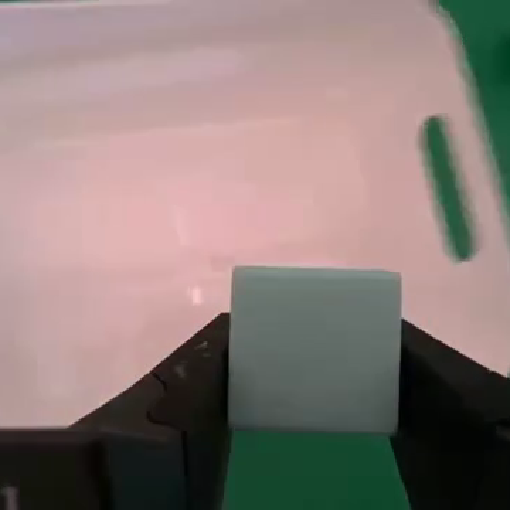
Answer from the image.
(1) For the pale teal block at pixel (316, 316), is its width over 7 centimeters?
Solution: Nope.
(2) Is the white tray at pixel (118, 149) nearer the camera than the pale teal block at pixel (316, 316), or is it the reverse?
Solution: The pale teal block.
